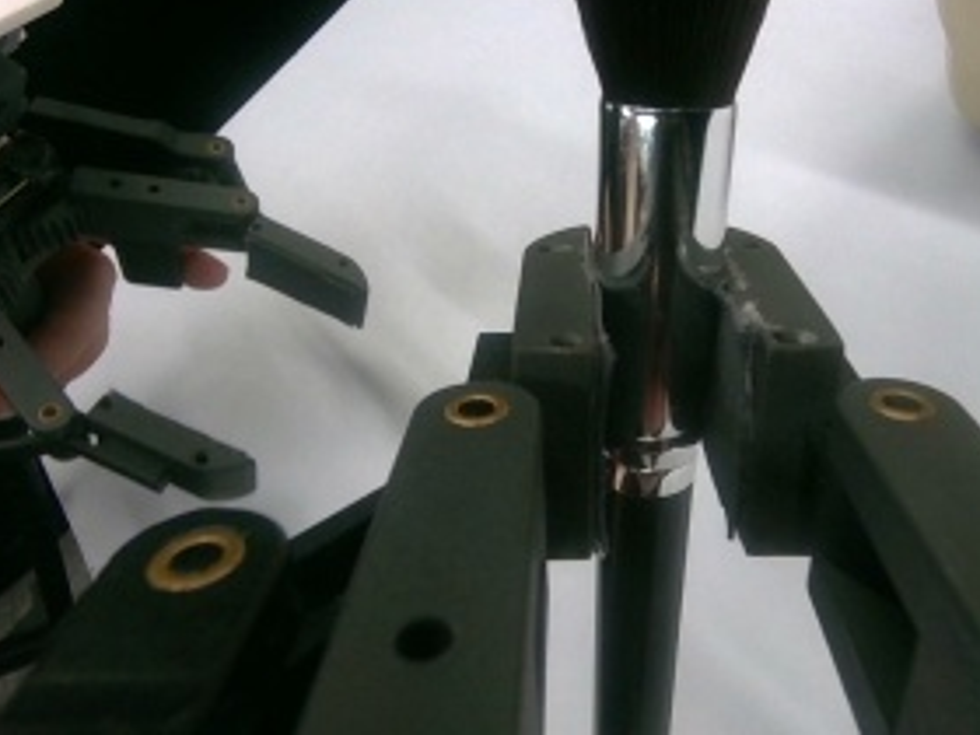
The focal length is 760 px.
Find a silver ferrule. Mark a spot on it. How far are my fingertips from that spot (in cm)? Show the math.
Where the fingertips would meet: at (650, 359), depth: about 11.2 cm
Silver ferrule: at (666, 145), depth: about 8.7 cm
Forward = object depth - fingertip depth = 8.7 - 11.2 = -2.5 cm
Right of the fingertips: about 0.0 cm
Down from the fingertips: about -2.6 cm
Total distance = sqrt(forward^2 + right^2 + down^2) = sqrt((-2.5)^2 + 0.0^2 + (-2.6)^2) = 3.6 cm
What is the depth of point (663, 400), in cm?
9.5
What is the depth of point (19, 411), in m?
0.180
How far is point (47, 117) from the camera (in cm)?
21.6
